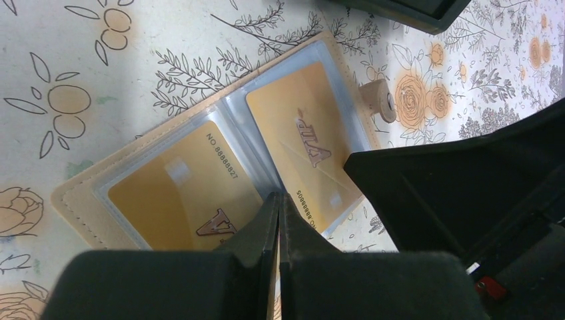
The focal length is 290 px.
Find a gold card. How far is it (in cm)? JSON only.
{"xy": [187, 199], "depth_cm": 12.4}
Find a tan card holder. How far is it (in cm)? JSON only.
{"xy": [169, 196], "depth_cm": 12.0}
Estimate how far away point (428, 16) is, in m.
0.172
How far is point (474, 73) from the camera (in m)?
0.275
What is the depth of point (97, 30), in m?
0.110
